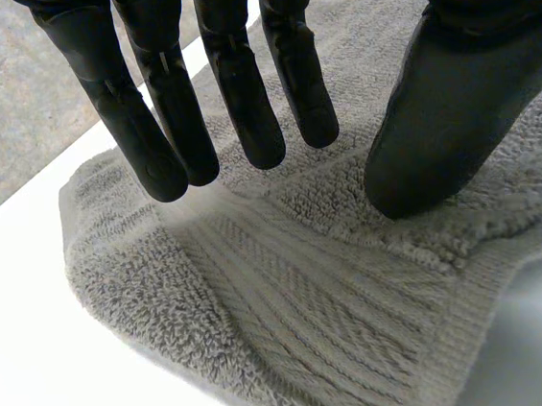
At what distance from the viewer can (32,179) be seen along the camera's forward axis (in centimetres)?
58.3

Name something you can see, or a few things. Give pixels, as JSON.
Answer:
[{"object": "towel", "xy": [303, 292]}]

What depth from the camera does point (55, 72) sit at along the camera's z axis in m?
0.577

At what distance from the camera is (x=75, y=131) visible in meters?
0.610

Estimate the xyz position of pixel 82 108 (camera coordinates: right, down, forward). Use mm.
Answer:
(-305, -153, 610)

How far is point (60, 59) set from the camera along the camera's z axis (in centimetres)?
57.6

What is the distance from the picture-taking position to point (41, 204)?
1.531 ft

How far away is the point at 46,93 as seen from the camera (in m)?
0.577

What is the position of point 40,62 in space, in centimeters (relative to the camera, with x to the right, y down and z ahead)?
(-34.7, -21.1, 56.4)

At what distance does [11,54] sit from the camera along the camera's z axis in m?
0.542

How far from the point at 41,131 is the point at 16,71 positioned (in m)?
0.091

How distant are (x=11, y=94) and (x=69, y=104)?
2.98 inches

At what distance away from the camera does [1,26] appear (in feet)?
1.734
